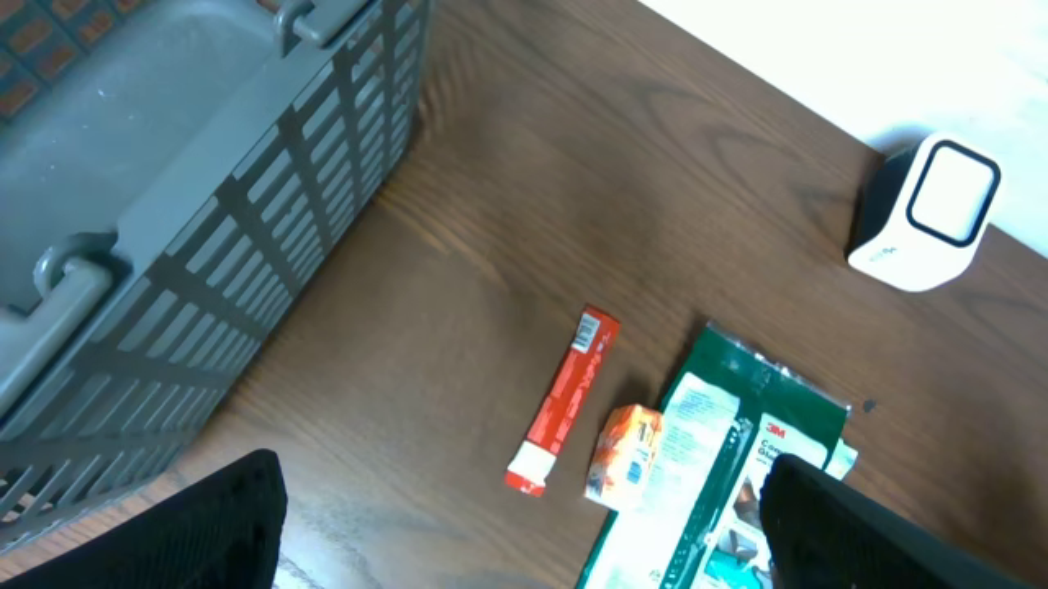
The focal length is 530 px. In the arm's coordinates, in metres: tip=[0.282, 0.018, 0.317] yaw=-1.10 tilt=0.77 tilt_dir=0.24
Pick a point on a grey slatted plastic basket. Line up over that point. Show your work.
Grey slatted plastic basket: pixel (231, 229)
Where the gripper would land: (432, 457)
Offset right in the picture ≈ -0.098 m
Offset up in the picture ≈ 0.092 m
Picture right, in the arm's axes = (cos(yaw), sin(yaw)) = (cos(-1.10), sin(-1.10)) = (0.454, -0.891)
Picture up, in the arm's axes = (-sin(yaw), cos(yaw)) = (0.891, 0.454)
Move = offset right × picture right + offset up × picture up = -0.098 × (0.454, -0.891) + 0.092 × (0.891, 0.454) = (0.037, 0.129) m
Goal = tip + move = (0.282, 0.018) + (0.037, 0.129) = (0.319, 0.147) m
Length of the move = √(0.037² + 0.129²) = 0.134 m
Lined up to begin with (within 0.02 m)? 0.134 ≥ 0.02, so no
